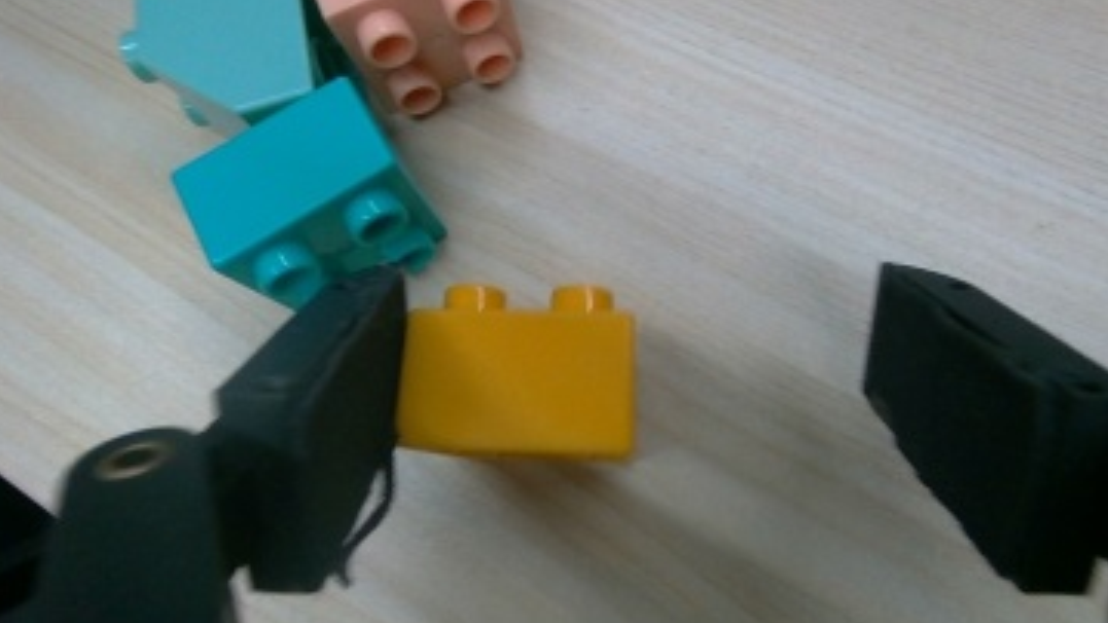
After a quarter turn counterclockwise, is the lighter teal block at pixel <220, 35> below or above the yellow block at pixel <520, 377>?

below

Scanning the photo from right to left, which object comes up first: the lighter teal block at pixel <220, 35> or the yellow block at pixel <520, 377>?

the yellow block

